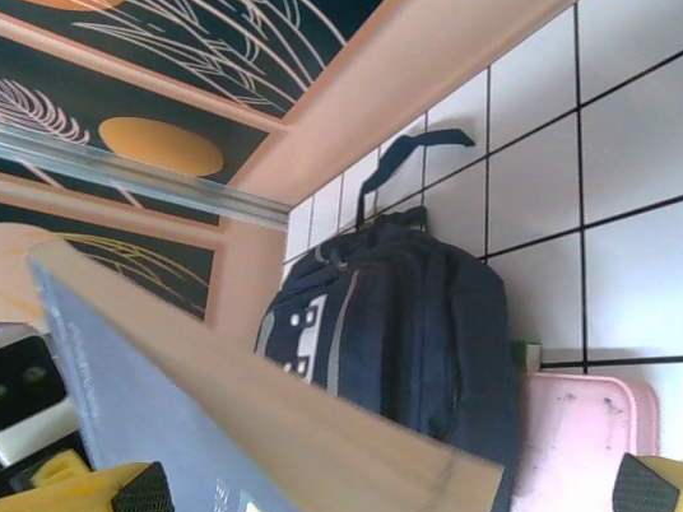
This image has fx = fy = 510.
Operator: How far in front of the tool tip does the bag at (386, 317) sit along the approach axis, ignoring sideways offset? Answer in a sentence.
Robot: Along where the gripper points, the separation between its tips and the bag at (386, 317) is 293mm.
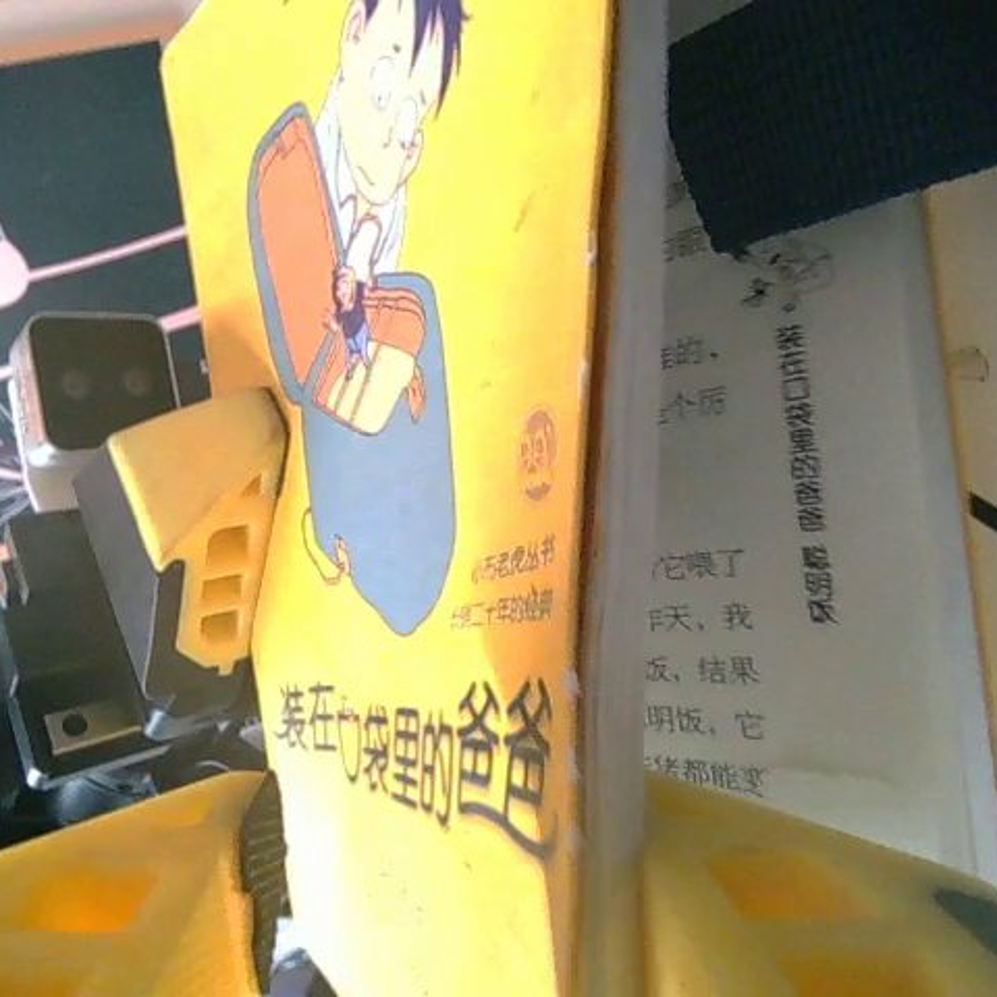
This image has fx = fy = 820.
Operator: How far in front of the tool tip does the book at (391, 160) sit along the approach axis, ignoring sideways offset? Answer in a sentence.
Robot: Along where the gripper points, the separation between its tips and the book at (391, 160) is 56mm.
